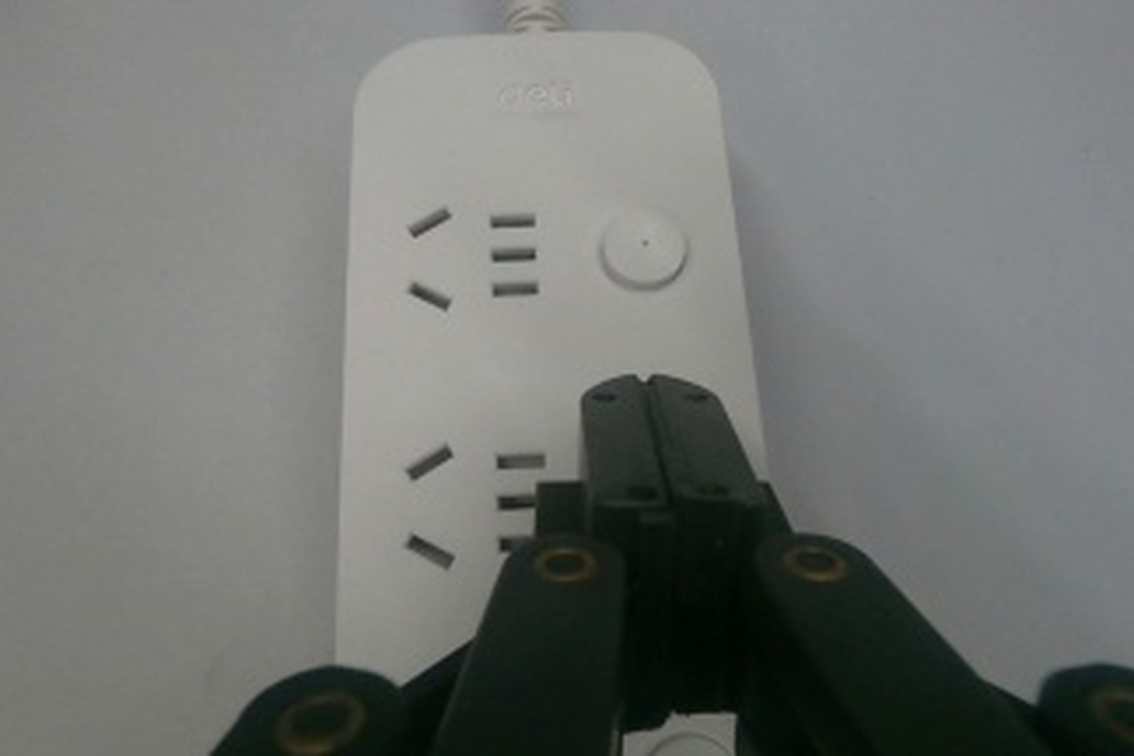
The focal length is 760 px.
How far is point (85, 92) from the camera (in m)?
0.17
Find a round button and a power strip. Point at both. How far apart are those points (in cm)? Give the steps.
Round button: at (642, 243), depth ≈ 12.8 cm
Power strip: at (544, 278), depth ≈ 12.7 cm
Difference in the image plane ≈ 1.7 cm
Depth difference = 12.8 - 12.7 = 0.1 cm
Total distance = √(difference in the image plane² + depth difference²) = √(1.7² + 0.1²) = 1.7 cm
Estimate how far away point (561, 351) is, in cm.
12.3
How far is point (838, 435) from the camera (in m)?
0.15
